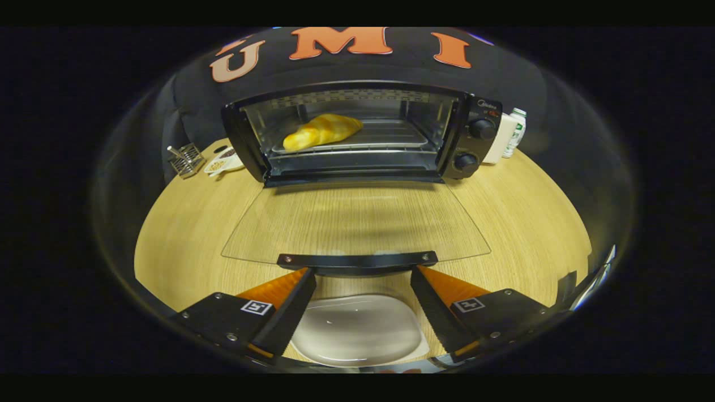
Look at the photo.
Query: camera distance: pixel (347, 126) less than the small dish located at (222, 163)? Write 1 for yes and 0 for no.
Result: 1
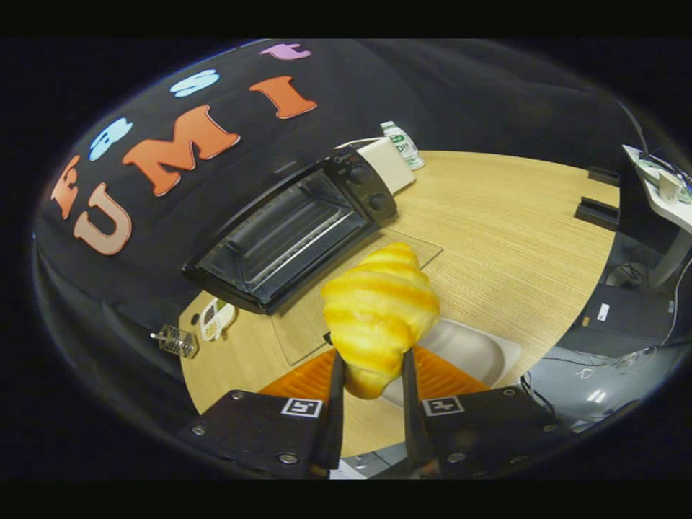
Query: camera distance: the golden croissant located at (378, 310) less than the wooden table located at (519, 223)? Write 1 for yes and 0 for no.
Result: 1
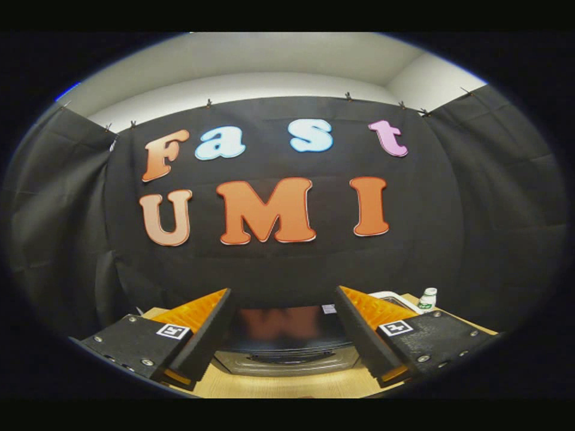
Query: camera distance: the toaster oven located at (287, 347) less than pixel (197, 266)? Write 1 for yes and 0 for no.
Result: 1
